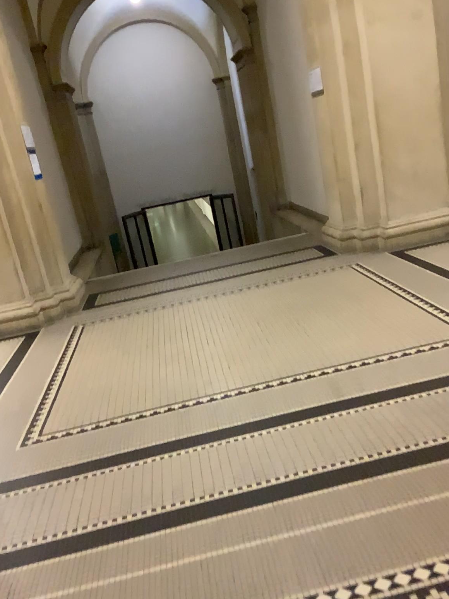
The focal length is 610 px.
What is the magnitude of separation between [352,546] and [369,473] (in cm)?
42

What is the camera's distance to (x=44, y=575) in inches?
86.7

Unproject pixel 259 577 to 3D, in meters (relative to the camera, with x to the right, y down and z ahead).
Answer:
(0.11, 0.90, 1.97)

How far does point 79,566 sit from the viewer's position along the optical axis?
7.27 ft

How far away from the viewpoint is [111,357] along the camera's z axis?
444cm

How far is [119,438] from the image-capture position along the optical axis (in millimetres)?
3183

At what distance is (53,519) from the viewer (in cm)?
256

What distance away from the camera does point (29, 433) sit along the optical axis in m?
3.48

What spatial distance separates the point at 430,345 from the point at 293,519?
1.67 metres

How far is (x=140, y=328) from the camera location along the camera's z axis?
5.00 meters

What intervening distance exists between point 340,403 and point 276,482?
2.36ft

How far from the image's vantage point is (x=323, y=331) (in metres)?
4.10

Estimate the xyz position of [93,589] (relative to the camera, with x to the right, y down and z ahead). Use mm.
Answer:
(-441, 982, 2076)

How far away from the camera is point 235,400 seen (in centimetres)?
335

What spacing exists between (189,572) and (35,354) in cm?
318

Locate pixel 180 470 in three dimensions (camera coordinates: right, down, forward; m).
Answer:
(-0.19, 0.76, 2.73)

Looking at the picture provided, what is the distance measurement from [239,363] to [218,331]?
0.71 metres
